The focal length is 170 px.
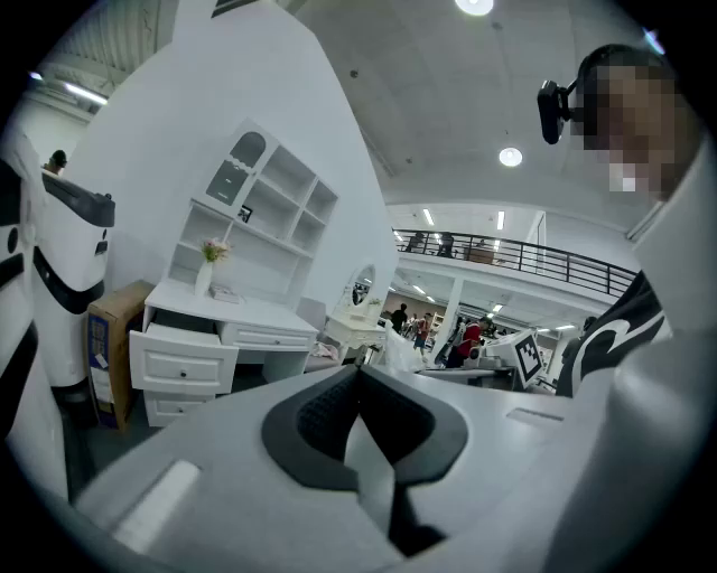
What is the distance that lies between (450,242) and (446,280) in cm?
126.2

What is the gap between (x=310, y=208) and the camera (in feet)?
5.32

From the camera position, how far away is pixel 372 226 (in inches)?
97.67

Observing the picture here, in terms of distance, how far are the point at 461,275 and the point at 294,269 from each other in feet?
13.86

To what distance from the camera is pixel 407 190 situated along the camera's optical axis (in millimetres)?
5166

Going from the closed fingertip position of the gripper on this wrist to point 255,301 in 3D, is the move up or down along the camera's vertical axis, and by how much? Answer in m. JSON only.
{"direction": "down", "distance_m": 0.093}

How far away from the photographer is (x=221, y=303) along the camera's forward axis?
0.88 meters

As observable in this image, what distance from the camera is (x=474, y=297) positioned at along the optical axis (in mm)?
5044

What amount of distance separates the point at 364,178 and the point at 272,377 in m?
2.67

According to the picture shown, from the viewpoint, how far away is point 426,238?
5.33 meters

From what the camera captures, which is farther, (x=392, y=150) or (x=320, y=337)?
(x=392, y=150)

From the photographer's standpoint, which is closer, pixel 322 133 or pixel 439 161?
pixel 322 133

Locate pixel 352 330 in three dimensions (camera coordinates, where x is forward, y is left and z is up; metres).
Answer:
(1.858, 0.083, -0.522)

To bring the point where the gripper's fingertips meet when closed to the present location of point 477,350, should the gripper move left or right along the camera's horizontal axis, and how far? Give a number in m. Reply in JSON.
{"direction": "right", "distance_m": 0.176}

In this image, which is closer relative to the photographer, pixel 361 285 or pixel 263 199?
pixel 263 199

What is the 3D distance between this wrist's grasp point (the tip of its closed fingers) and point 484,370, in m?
0.17

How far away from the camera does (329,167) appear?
168.4cm

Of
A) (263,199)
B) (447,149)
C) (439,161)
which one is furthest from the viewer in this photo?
(439,161)

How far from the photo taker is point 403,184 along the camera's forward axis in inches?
206.30

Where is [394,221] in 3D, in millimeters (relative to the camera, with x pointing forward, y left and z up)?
(6319, -1379, 2497)

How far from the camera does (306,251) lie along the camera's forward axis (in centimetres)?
156.3

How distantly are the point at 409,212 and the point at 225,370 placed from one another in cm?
641.6

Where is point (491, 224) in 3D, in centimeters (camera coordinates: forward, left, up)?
(467.3, -442.5, 203.0)

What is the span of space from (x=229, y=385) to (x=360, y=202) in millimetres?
2321

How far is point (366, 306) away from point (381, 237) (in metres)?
1.15

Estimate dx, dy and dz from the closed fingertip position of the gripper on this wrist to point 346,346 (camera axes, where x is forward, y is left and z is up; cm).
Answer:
(173.0, 15.5, -64.9)

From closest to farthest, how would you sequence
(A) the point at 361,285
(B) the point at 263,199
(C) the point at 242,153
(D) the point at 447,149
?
1. (C) the point at 242,153
2. (B) the point at 263,199
3. (A) the point at 361,285
4. (D) the point at 447,149
